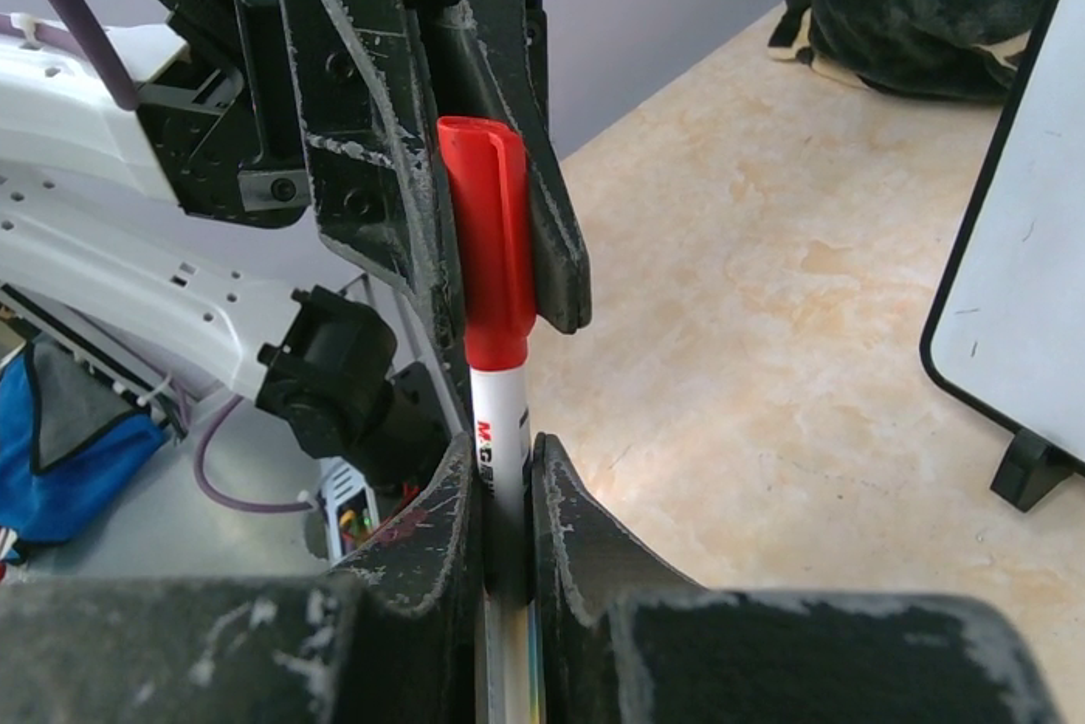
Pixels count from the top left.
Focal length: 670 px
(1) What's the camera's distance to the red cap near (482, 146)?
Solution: 10.0 centimetres
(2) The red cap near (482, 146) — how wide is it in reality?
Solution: 1.1 centimetres
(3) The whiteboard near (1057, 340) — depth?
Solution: 27.1 centimetres
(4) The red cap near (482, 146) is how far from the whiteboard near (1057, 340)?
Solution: 28.1 centimetres
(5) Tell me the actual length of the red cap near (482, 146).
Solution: 4.0 centimetres
